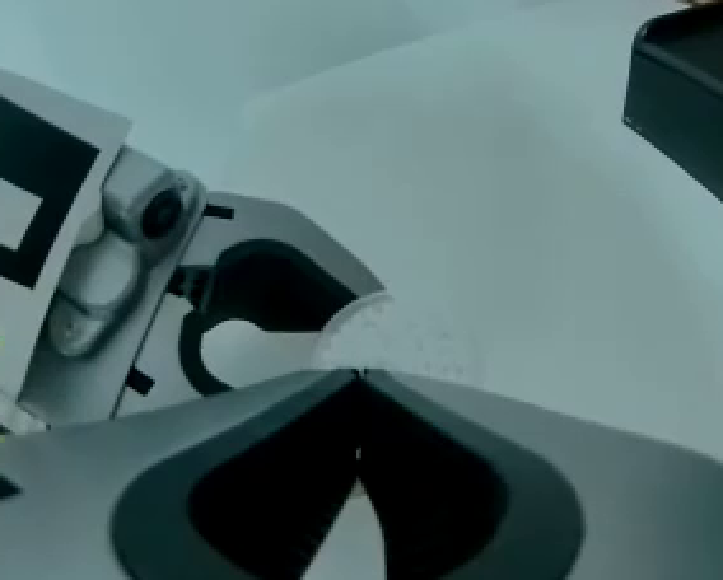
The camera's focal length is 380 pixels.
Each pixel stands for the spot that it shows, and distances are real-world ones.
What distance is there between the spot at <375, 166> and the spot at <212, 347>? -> Roughly 18.4 centimeters
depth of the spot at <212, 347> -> Roughly 24.5 centimeters
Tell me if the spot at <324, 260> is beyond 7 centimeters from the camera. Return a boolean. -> True
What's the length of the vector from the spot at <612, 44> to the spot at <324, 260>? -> Roughly 38.9 centimeters
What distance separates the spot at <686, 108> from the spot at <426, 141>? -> Roughly 19.6 centimeters
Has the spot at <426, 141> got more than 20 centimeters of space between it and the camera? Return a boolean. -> True
